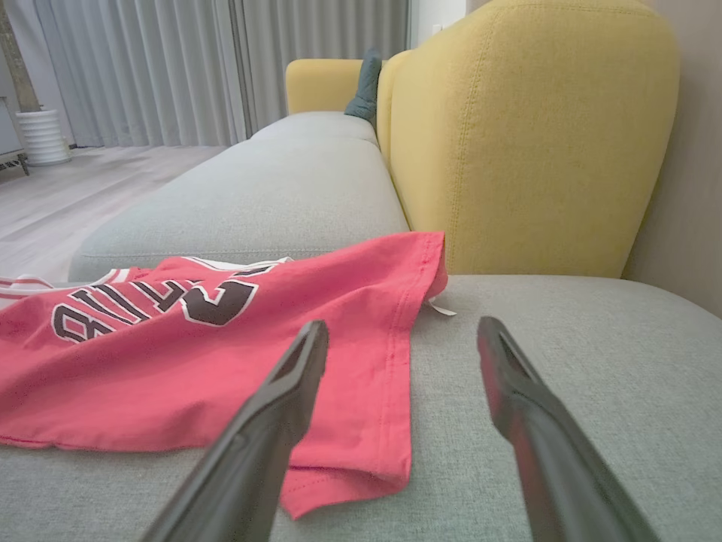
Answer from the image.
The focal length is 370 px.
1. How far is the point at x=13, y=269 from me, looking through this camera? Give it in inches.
Close to 52.6 inches.
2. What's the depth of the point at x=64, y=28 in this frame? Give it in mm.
Its depth is about 3274 millimeters.
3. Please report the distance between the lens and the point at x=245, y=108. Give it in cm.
346.5 centimeters from the camera.
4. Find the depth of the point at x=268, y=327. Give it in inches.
Estimated at 11.0 inches.
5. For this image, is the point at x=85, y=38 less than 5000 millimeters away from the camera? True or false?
True
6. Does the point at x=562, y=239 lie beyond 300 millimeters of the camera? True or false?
True
